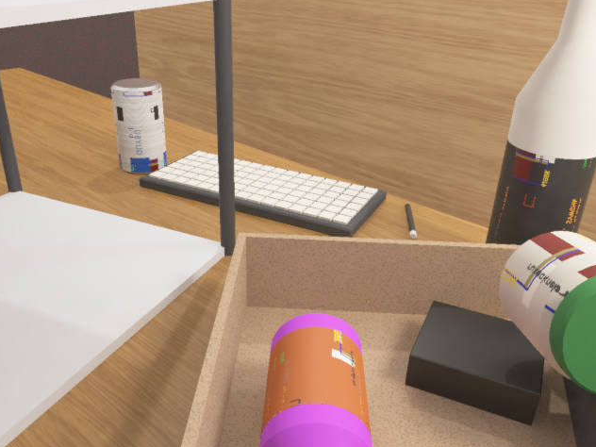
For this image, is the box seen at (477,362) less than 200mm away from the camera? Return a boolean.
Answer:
False
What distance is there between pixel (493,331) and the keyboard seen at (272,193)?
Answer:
Approximately 350mm
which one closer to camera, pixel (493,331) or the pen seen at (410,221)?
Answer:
Pixel (493,331)
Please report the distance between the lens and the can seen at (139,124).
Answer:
Approximately 752mm
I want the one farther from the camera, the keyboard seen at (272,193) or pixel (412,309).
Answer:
The keyboard seen at (272,193)
